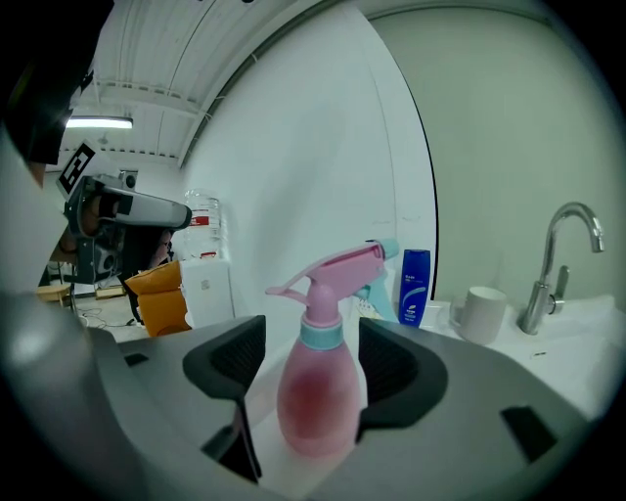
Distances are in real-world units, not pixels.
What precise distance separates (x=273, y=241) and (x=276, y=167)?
0.317 meters

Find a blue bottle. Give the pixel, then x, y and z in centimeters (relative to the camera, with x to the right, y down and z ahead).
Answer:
(416,285), at (19.7, 6.7, 24.5)

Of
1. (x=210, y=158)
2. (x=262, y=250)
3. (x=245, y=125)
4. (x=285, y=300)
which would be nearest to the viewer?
(x=285, y=300)

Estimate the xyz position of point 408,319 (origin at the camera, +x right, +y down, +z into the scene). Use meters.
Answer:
(0.195, 0.142, 0.255)

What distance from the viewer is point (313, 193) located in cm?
46.9

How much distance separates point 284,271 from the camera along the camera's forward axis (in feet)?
1.874

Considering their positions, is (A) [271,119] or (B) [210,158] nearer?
(A) [271,119]

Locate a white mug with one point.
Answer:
(481, 314)

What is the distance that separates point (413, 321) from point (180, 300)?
1.519 m

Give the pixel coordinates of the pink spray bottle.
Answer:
(318, 391)

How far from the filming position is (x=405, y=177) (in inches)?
11.95

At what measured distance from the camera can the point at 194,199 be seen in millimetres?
764

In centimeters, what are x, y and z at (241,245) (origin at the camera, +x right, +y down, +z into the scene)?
(-40.2, -2.9, 77.6)

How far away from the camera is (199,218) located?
2.506 ft

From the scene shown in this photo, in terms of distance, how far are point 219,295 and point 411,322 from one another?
1.018 m

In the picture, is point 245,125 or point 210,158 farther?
point 210,158

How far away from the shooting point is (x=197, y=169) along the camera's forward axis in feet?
5.127

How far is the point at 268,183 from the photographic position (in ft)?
1.992

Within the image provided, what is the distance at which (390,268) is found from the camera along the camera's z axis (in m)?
0.331

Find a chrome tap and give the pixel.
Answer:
(537, 305)

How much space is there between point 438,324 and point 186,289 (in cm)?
112.1
